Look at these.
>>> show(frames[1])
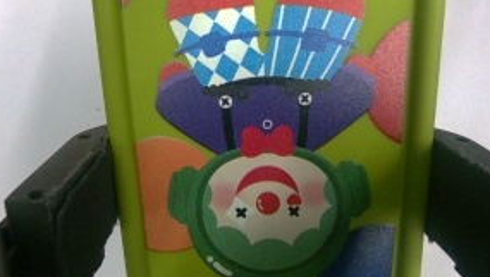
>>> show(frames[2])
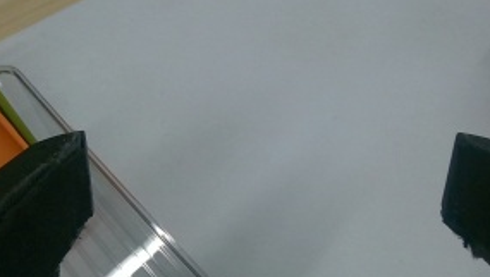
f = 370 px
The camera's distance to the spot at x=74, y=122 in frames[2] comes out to 26.1 centimeters.
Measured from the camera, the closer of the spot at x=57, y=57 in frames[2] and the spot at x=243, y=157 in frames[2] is the spot at x=243, y=157 in frames[2].
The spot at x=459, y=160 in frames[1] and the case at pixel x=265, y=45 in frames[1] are 4.5 centimeters apart.
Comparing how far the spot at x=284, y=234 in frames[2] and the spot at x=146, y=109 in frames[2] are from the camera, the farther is the spot at x=146, y=109 in frames[2].
